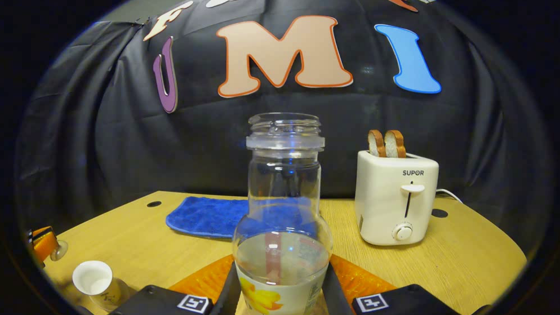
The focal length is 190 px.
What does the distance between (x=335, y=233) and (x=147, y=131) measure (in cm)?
75.2

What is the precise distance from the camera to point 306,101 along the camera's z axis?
45.0 cm

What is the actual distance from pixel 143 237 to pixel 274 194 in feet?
1.318

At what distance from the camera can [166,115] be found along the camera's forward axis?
1.787 ft

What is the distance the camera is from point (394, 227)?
0.724ft

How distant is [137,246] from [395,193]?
490mm

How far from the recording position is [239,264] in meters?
0.089

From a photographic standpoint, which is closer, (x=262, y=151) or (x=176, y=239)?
(x=262, y=151)

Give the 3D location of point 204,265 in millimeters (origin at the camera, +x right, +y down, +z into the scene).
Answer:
(-121, 185, 216)

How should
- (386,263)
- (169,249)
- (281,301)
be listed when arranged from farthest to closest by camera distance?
1. (169,249)
2. (386,263)
3. (281,301)

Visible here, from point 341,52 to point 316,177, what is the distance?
0.483m

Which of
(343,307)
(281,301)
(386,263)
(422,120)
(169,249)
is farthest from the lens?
(422,120)

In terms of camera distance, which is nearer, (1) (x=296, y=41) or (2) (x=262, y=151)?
(2) (x=262, y=151)

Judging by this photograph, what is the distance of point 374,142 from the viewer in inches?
12.39

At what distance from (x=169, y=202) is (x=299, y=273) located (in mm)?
597

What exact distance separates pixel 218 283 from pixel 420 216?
0.940 ft

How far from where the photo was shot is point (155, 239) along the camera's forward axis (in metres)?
0.283

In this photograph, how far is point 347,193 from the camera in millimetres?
487

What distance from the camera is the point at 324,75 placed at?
425 mm

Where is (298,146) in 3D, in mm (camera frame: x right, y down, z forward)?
(9, -6, 87)

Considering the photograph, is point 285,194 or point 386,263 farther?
point 386,263

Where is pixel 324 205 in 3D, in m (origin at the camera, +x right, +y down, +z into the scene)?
(0.121, 0.146, 0.465)

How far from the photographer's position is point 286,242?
8.4 cm
